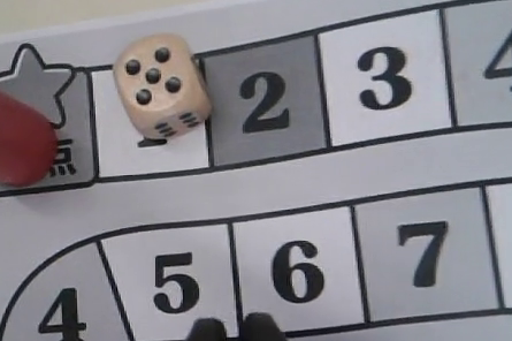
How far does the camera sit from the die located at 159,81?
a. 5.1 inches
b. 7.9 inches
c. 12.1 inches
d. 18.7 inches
b
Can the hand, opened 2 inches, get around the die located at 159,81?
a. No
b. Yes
b
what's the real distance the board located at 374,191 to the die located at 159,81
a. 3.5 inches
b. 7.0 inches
a
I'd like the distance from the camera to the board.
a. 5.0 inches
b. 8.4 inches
b
